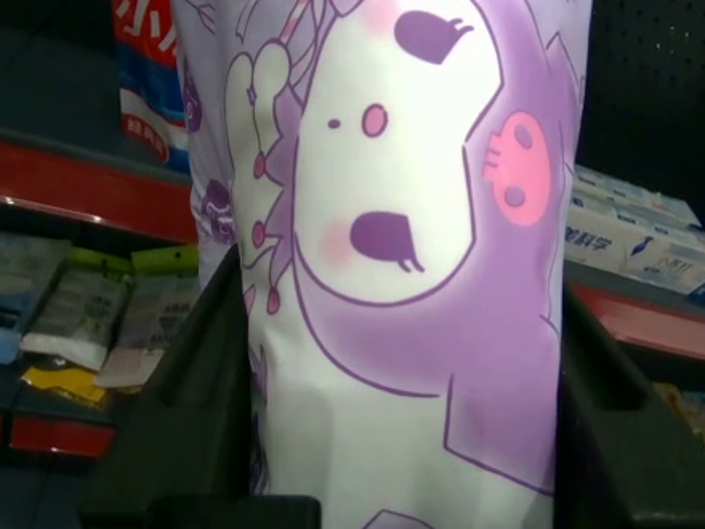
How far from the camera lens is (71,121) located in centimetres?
38.6

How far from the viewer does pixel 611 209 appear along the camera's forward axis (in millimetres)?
495

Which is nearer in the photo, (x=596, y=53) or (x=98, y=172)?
(x=98, y=172)

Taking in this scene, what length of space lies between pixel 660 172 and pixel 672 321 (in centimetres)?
43.0

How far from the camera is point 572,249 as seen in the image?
0.497 metres

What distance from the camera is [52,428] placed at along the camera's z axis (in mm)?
655

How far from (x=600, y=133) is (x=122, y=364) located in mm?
759

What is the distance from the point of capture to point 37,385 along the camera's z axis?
0.667 m

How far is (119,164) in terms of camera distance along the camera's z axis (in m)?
0.373

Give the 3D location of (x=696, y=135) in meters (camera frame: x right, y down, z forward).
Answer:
(0.516, -0.195, 0.827)

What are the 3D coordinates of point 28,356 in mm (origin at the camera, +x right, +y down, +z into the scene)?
(-422, 119, 672)

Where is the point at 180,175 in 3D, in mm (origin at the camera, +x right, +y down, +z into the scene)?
(-127, -64, 384)

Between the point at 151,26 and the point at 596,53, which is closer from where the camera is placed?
the point at 151,26

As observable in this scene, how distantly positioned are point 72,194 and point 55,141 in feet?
0.123

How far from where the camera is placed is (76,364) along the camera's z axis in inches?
27.01

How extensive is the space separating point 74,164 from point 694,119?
841 millimetres

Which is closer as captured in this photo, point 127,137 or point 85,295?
point 127,137

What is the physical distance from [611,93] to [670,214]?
1.039ft

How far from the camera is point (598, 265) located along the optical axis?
1.685ft

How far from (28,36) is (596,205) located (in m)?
0.517

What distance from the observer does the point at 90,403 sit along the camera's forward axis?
2.211ft
